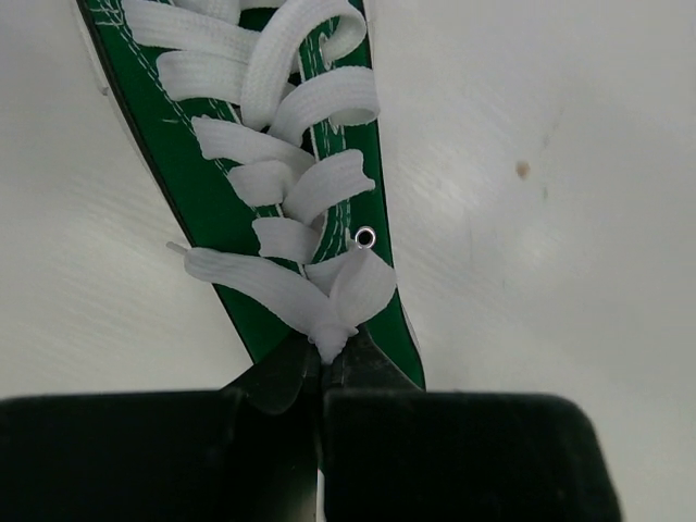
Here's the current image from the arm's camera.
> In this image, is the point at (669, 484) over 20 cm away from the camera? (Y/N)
Y
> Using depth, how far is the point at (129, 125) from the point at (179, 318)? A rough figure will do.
~8 cm
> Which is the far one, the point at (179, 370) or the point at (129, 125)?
the point at (179, 370)
